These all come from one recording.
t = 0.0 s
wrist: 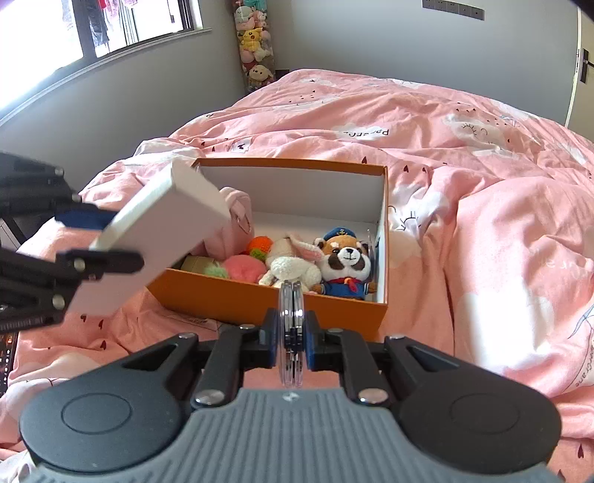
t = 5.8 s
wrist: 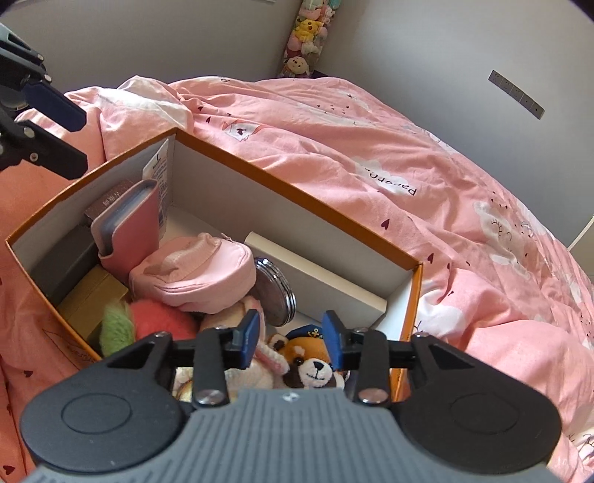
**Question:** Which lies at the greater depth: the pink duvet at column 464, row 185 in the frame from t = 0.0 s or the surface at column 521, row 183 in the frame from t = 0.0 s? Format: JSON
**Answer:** {"result": "pink duvet at column 464, row 185 in the frame from t = 0.0 s"}

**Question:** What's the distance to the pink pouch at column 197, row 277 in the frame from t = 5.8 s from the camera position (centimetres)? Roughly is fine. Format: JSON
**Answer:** {"result_cm": 20}

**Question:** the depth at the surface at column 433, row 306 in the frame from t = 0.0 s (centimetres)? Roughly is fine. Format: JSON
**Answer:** {"result_cm": 30}

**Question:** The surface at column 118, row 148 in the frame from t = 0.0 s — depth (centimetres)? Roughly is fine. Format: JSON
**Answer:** {"result_cm": 128}

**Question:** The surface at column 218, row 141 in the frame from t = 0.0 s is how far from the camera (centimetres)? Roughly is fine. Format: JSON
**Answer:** {"result_cm": 69}

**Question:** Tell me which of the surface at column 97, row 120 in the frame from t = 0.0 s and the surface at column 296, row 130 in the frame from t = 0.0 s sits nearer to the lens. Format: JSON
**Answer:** {"result": "surface at column 296, row 130 in the frame from t = 0.0 s"}

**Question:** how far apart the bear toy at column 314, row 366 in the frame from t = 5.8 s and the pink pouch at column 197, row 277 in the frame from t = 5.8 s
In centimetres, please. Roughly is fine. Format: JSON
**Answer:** {"result_cm": 11}

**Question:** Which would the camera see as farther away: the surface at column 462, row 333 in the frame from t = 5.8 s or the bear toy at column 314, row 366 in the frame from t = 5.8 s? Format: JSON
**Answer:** {"result": "surface at column 462, row 333 in the frame from t = 5.8 s"}

